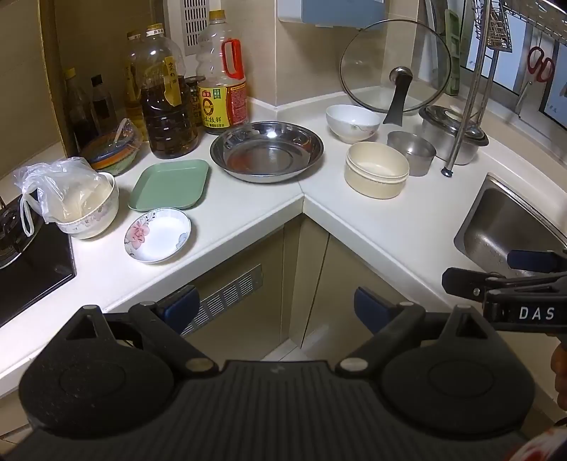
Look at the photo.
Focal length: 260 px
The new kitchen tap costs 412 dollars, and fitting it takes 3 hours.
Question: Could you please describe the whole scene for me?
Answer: This is a kitchen with a white L-shaped worktop holding bowls, a green tray, a floral white plate and a wide metal basin. Large bottles of dark and amber liquid stand against the wall on the left, while a glass lid, a pot and a metal sink are on the right. Black gripper parts are visible along the bottom and right edges.

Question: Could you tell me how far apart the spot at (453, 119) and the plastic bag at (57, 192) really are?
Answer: 31.5 inches

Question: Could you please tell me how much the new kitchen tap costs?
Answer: 412 dollars

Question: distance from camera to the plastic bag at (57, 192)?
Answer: 11.0 inches

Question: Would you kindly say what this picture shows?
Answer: It shows a kitchen corner worktop with dishes, bottles and cookware, seen from behind a black gripper.

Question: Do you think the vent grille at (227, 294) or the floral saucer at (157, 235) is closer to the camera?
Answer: the floral saucer

